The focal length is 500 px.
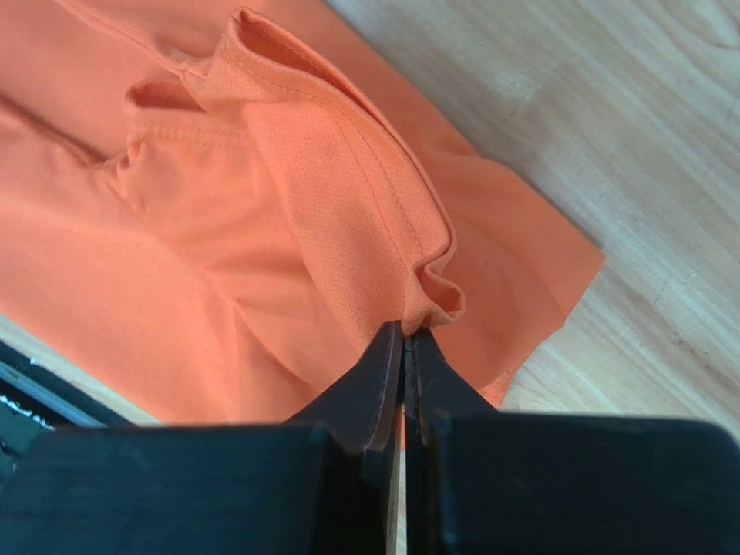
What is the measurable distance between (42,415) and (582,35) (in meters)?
0.382

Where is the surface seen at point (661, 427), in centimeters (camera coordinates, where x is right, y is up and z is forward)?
(2.0, -1.0, 3.3)

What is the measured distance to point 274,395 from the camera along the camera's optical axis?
0.933 ft

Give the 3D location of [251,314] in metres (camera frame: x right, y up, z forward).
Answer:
(-0.061, -0.019, 0.262)

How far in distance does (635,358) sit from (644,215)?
7.8 centimetres

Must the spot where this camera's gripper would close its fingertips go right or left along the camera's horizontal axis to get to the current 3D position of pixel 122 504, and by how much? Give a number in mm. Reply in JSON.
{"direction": "left", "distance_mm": 25}

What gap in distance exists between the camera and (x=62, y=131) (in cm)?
25.4

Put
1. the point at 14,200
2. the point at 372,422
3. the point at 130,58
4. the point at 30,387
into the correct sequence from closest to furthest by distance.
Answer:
the point at 372,422 < the point at 130,58 < the point at 14,200 < the point at 30,387

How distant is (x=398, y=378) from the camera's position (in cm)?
10.1

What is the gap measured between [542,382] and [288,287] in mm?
146

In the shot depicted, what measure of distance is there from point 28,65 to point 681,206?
12.36 inches

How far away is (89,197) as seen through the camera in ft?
0.844

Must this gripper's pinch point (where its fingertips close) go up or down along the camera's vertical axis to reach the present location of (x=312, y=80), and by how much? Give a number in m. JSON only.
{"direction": "up", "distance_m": 0.084}

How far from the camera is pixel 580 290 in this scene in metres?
0.235

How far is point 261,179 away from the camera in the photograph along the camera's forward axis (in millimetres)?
229

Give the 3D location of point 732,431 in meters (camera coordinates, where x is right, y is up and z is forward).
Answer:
(0.202, -0.085, 0.261)

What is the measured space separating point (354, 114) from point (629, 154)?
0.428ft

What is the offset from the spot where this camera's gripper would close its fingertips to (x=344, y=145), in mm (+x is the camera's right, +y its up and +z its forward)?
(-18, 64, 31)

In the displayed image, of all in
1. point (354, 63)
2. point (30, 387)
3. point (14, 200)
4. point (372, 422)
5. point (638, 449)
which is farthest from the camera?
point (30, 387)

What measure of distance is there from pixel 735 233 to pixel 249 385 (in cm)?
26.0

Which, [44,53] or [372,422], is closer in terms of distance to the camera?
[372,422]

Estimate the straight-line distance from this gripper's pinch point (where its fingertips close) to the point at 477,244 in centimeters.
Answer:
9.0

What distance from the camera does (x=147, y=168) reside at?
0.239m

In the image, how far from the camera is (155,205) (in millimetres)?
248

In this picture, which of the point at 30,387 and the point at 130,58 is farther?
the point at 30,387

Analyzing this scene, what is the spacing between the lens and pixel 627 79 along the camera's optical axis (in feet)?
0.670

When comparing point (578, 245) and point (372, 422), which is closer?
point (372, 422)
